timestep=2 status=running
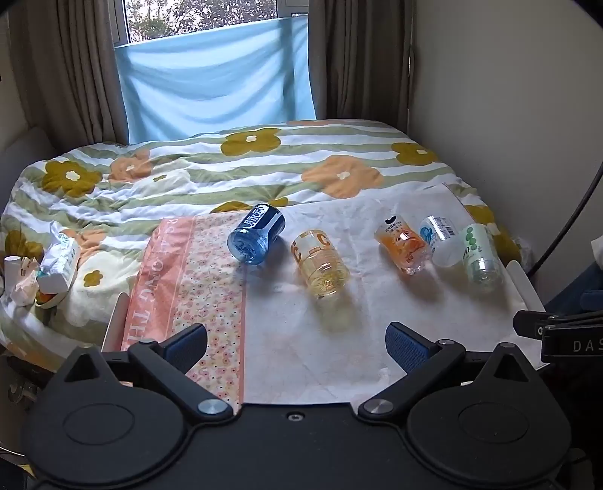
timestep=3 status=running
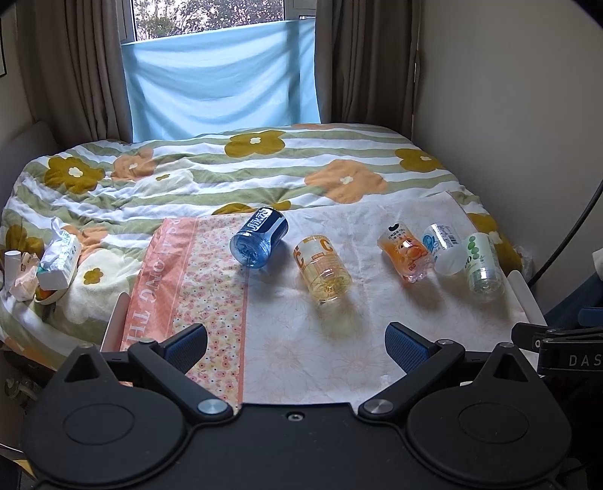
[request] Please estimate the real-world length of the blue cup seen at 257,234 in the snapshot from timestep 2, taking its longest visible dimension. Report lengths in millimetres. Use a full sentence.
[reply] Tip to tip, the blue cup seen at 257,234 in the snapshot from timestep 2 measures about 101 millimetres.
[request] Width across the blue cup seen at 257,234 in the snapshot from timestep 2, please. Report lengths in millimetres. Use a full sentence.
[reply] Width-wise, the blue cup seen at 257,234 in the snapshot from timestep 2 comes in at 56 millimetres.
